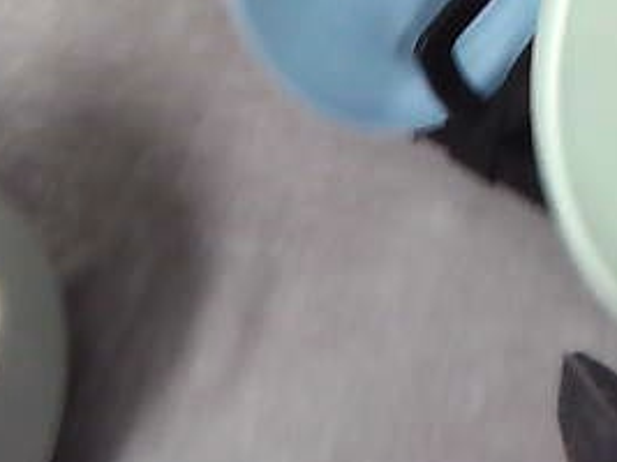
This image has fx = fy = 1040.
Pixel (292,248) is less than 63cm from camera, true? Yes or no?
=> Yes
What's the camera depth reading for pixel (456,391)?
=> Approximately 42.1cm
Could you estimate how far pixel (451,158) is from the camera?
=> Approximately 46.3cm
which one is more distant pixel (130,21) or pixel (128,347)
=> Pixel (130,21)
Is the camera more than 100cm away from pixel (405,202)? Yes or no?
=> No
